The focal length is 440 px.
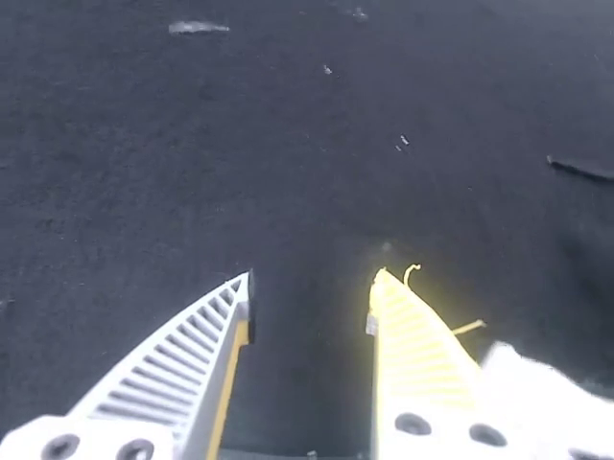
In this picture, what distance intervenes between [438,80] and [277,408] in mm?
205

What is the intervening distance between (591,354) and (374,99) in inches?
6.38

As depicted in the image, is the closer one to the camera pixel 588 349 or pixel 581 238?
pixel 588 349

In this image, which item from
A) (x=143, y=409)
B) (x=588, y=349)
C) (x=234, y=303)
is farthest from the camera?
(x=588, y=349)

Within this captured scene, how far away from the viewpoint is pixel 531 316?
190mm

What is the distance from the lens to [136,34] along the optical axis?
251 mm

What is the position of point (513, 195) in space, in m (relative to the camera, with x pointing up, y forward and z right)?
(0.014, 0.223, 0.111)

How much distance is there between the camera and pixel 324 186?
0.700 ft

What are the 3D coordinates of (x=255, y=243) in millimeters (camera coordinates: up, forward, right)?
(-9, 193, -18)

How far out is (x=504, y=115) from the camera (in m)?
0.252

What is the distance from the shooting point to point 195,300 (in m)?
0.177

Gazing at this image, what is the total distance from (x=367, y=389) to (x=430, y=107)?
16.1cm

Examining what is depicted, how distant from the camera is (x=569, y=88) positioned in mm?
269

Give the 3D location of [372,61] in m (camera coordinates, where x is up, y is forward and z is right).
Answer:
(0.097, 0.264, 0.046)

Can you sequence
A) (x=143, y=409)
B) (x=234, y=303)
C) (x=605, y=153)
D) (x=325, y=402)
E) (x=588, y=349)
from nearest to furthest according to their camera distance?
(x=143, y=409) < (x=234, y=303) < (x=325, y=402) < (x=588, y=349) < (x=605, y=153)

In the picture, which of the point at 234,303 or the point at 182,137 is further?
the point at 182,137

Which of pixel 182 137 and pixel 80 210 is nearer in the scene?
pixel 80 210

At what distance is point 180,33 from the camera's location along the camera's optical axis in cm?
25.7

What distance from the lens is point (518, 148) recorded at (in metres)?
0.241

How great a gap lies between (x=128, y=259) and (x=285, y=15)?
0.606 ft

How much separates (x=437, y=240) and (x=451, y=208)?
0.81 inches

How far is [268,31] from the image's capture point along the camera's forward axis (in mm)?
267

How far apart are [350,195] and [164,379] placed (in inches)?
5.62
